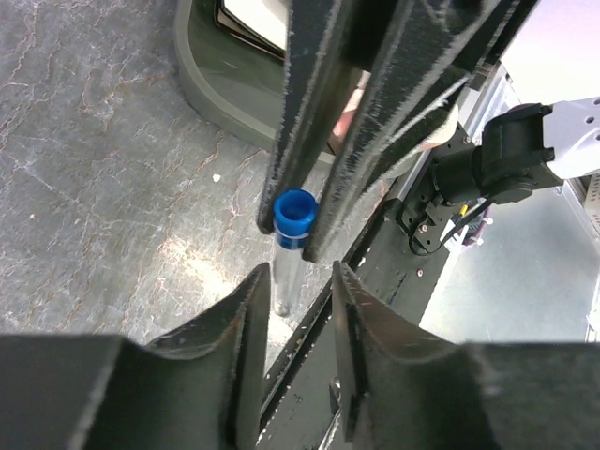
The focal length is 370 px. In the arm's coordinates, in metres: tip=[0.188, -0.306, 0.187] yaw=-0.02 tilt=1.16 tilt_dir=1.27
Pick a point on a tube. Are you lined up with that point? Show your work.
Tube: at (296, 214)
Going straight down, the gripper lands at: (188, 287)
Gap right in the picture: about -0.020 m, after correcting for the viewing angle (in raw pixels, the point is right of the landing spot)
Gap up in the picture: about 0.015 m
Picture right, in the arm's axes = (cos(yaw), sin(yaw)) = (cos(-0.02), sin(-0.02)) = (1.000, -0.020)
Picture up, in the arm's axes = (-sin(yaw), cos(yaw)) = (0.020, 1.000)
Move = gap right * picture right + gap up * picture up = -0.020 * (1.000, -0.020) + 0.015 * (0.020, 1.000) = (-0.020, 0.015) m
New position = tip + move = (0.188, -0.306) + (-0.020, 0.015) = (0.168, -0.291) m
Length of the move = sqrt((-0.020)^2 + 0.015^2) = 0.025 m
Lined up (within 0.02 m)? 0.025 >= 0.02, so no
